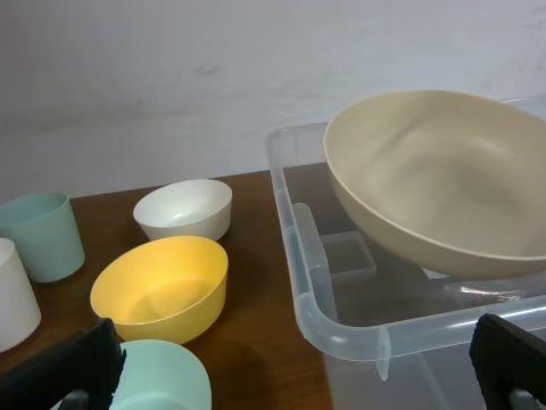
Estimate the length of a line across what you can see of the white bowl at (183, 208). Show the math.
Actual size ≈ 12.1 cm
Edges: (134, 209), (230, 209)
Apparent size = 230 - 134 = 96 px
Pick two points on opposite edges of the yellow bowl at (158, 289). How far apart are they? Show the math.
Actual size ≈ 11.3 cm
Edges: (94, 284), (224, 292)
Apparent size = √((224 - 94)² + (292 - 284)²) = 130 px
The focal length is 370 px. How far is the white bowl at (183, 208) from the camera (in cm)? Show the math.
Depth = focal length × actual size / apparent size = 370 × 12.1 / 96 = 46.6 cm
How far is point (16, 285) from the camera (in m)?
0.324
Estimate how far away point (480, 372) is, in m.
0.092
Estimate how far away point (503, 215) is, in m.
0.298
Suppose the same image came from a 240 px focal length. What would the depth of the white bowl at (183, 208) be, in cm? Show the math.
Depth = focal length × actual size / apparent size = 240 × 12.1 / 96 = 30.2 cm
